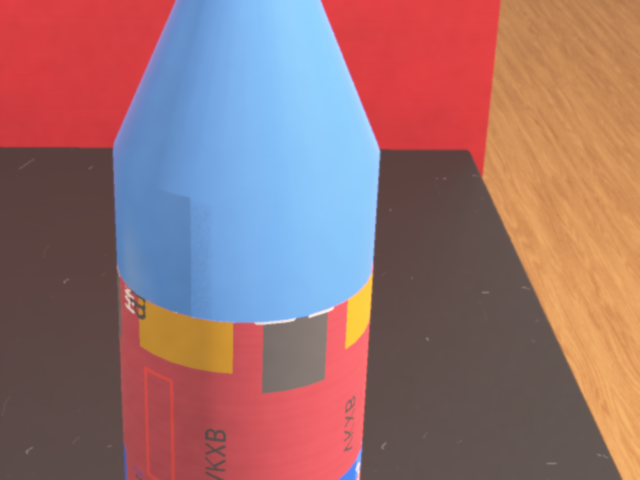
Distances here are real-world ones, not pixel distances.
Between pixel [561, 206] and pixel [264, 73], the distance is 2096 millimetres.
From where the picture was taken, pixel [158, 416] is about 371 millimetres away.
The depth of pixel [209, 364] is 354 millimetres.
